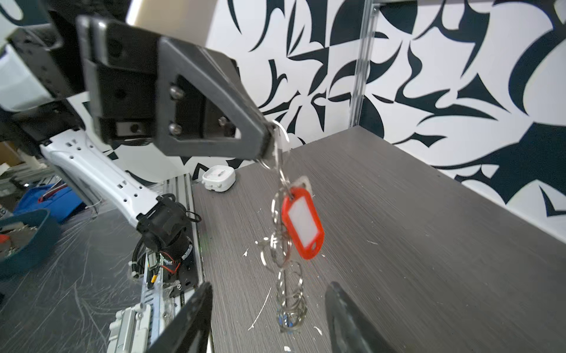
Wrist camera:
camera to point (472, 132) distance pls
20.5 in from the camera.

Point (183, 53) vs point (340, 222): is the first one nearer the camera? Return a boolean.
true

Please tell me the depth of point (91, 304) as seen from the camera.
16.4 in, roughly.

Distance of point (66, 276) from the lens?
The camera is 18.6 in from point (66, 276).

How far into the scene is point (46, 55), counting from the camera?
Looks like 6.8 in.

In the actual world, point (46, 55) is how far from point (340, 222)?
The distance is about 21.1 in.

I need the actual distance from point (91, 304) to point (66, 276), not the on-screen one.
Straight line: 5.0 in.

